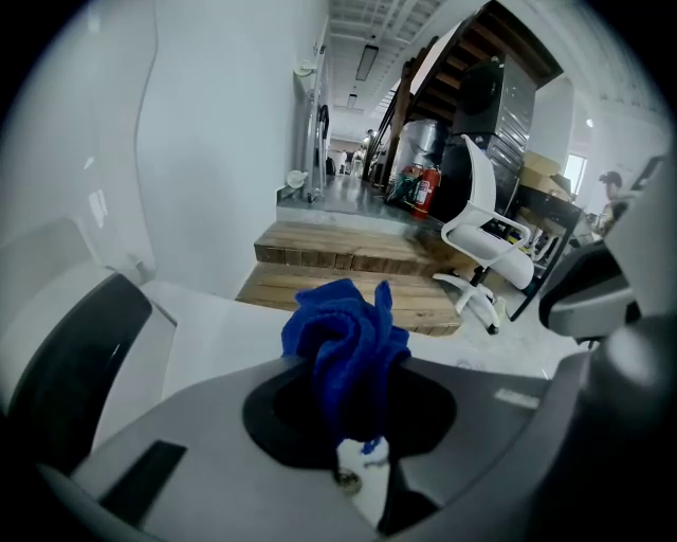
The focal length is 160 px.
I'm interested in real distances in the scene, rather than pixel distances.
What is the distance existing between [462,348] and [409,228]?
108.5 cm

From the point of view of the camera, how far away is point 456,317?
654mm

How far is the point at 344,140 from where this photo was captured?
4029 millimetres

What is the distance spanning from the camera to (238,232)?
0.561 m

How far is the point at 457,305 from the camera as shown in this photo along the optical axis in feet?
2.399

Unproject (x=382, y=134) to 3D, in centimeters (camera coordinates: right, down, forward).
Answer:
(92.7, -294.2, 283.7)

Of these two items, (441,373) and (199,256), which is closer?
(441,373)

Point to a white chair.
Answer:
[481,227]

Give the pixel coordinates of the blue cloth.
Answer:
(347, 343)

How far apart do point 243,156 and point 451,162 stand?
1750 mm

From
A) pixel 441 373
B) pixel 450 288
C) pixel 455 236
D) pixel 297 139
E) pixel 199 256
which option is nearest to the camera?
pixel 441 373

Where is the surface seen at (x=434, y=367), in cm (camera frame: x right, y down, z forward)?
(4.9, 5.1, 6.8)

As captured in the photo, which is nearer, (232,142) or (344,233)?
(232,142)

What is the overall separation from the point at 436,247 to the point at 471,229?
0.297 m

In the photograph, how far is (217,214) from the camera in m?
0.411

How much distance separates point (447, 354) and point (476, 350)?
0.149ft

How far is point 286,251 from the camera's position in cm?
76.1

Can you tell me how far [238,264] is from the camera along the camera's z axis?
1.939 feet

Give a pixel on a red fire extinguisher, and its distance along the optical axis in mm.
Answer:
(425, 192), 1158 mm

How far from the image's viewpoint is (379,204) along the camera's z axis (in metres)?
1.431
